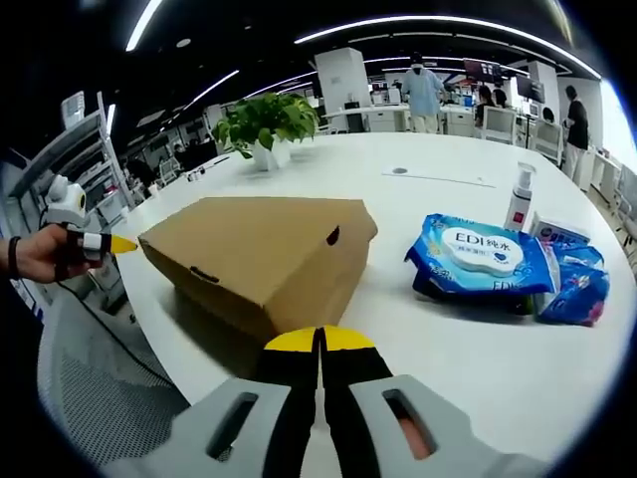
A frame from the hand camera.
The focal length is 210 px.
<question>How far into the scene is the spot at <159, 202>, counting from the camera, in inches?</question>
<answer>35.0 inches.</answer>
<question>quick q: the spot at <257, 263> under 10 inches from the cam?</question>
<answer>Yes.</answer>
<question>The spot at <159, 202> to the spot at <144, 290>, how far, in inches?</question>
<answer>32.6 inches.</answer>
